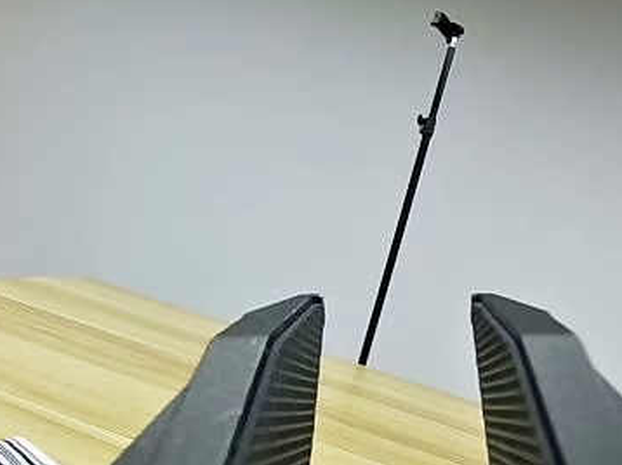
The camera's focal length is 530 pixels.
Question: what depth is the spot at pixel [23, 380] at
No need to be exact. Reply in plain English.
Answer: The distance between the lens and the spot at pixel [23, 380] is 528 millimetres.

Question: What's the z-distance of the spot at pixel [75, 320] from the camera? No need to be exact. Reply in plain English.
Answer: Seen from the camera, the spot at pixel [75, 320] lies at a depth of 769 millimetres.

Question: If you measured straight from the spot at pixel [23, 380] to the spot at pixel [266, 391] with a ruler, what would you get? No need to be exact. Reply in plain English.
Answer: The spot at pixel [23, 380] and the spot at pixel [266, 391] sit about 538 millimetres from each other.

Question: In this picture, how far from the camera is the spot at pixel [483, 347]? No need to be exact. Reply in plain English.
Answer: The range from the camera to the spot at pixel [483, 347] is 87 millimetres.

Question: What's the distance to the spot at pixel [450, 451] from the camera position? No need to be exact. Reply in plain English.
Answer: The camera is separated from the spot at pixel [450, 451] by 567 millimetres.

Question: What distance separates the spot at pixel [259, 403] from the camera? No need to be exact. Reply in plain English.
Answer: The distance from the camera to the spot at pixel [259, 403] comes out to 66 millimetres.

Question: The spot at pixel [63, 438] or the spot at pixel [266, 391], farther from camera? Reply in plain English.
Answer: Of the spot at pixel [63, 438] and the spot at pixel [266, 391], the more remote from the camera is the spot at pixel [63, 438].

